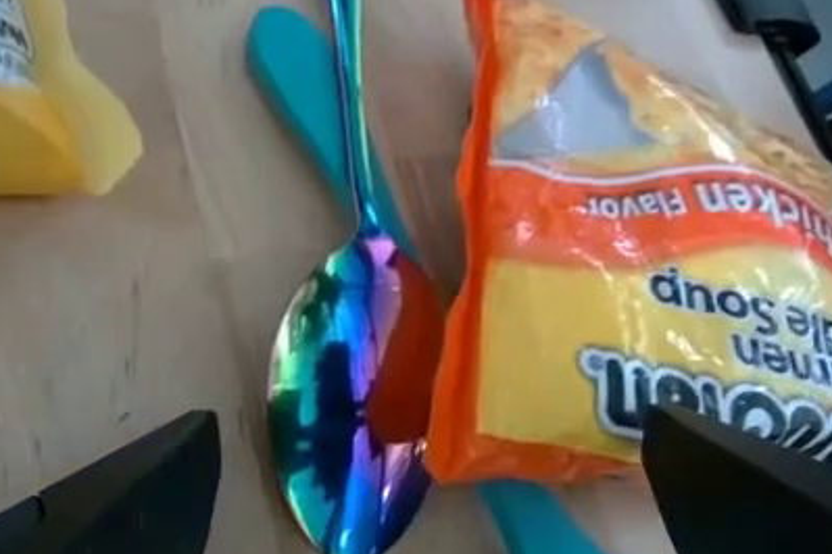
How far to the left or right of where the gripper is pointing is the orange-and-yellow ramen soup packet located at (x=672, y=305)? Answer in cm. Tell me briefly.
It's 4.7cm to the right.
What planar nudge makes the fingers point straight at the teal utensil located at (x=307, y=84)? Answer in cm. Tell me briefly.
Move the gripper 2.2cm to the left and 5.2cm up.
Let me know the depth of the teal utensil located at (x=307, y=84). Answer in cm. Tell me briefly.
The camera is 14.2cm from the teal utensil located at (x=307, y=84).
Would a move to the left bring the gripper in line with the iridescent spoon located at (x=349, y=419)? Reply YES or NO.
YES.
